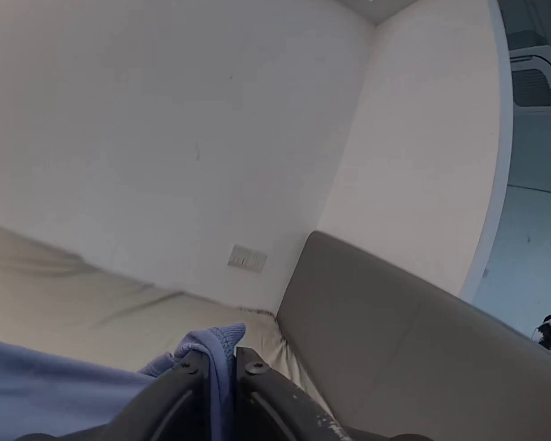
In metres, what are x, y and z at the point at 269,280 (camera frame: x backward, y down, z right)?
(-1.264, 0.304, -0.029)

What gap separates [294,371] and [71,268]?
1027 mm

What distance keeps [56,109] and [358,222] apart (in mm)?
1466

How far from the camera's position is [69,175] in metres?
0.889

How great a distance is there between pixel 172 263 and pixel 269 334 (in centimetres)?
55.6

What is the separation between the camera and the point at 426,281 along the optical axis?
61.6cm

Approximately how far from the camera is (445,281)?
0.592 m

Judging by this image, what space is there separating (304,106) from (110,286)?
1.216 m

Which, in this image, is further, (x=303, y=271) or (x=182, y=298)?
(x=303, y=271)

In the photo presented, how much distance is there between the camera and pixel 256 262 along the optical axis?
1229mm

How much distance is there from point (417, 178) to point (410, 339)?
1.724ft

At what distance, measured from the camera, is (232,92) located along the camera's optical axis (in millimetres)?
1073

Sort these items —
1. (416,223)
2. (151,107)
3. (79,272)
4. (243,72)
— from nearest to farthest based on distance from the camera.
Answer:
(416,223) → (79,272) → (151,107) → (243,72)

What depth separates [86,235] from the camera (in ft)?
3.126

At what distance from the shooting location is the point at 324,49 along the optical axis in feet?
3.844

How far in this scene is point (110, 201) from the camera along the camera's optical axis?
3.196 ft

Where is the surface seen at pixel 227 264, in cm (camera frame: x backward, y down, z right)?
(-118.5, 20.8, -22.6)

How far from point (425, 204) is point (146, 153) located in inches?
43.36

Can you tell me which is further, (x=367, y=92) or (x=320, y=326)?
(x=367, y=92)

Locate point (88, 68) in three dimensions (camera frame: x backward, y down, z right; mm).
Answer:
(-834, -750, -832)

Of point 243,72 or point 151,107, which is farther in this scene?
point 243,72

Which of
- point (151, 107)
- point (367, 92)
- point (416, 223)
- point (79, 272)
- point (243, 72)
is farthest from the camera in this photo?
point (367, 92)

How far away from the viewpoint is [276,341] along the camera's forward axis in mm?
1043
